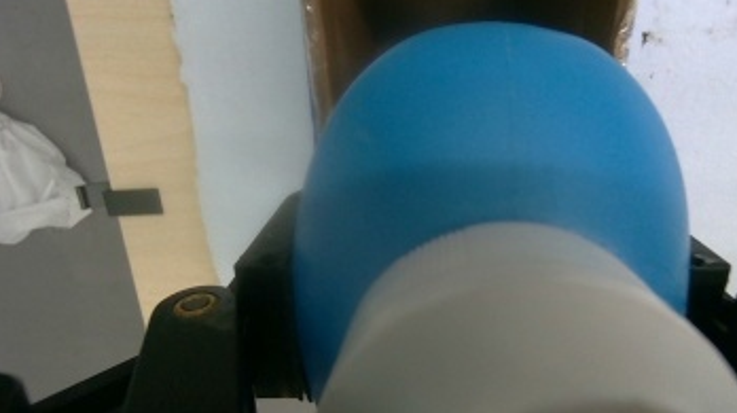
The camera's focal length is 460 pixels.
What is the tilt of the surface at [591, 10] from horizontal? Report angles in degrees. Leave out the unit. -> 86
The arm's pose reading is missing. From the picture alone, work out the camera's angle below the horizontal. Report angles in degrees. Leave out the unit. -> 68
